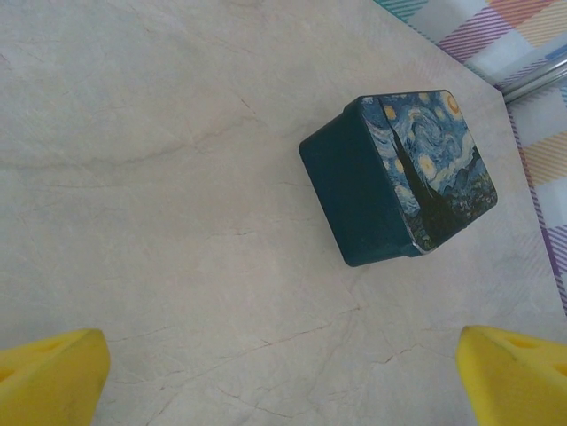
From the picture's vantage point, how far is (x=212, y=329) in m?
0.224

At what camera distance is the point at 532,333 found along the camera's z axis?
18.62 inches

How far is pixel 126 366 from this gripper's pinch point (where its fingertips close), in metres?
0.138

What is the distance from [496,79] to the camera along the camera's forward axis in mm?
703

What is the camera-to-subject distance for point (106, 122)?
0.732ft

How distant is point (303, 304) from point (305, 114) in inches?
7.02

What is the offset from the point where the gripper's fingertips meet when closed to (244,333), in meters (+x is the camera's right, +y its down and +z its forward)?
(-0.024, 0.045, 0.143)

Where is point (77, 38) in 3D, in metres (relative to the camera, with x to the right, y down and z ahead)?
(-0.133, -0.116, 0.228)

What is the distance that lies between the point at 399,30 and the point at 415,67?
0.201 ft

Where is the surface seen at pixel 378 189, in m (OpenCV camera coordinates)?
(0.075, -0.018, 0.260)

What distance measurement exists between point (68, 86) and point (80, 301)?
0.435 ft

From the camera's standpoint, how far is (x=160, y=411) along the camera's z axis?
7.61 inches

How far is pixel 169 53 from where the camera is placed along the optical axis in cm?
26.6

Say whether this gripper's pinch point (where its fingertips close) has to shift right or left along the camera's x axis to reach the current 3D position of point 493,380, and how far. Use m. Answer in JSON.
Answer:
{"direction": "right", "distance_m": 0.049}

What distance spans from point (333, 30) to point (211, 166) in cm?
26.1

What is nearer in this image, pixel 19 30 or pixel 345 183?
pixel 19 30

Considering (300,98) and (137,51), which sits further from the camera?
(300,98)

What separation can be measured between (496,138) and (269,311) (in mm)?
566

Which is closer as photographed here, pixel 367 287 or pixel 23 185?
pixel 23 185

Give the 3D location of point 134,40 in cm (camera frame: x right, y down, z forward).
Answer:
(-10.6, -12.7, 25.2)

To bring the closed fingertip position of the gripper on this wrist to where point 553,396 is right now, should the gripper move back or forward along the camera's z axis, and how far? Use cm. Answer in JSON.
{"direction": "back", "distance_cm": 3.0}

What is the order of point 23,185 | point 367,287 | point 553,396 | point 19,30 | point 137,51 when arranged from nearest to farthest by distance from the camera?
point 553,396
point 23,185
point 19,30
point 137,51
point 367,287

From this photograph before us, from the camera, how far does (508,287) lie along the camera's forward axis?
0.473m

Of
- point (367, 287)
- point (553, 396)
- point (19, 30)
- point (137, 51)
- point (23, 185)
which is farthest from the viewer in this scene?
point (367, 287)

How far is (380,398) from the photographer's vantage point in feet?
0.941

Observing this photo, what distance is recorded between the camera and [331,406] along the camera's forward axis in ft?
0.845

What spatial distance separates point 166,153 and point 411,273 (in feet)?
0.873
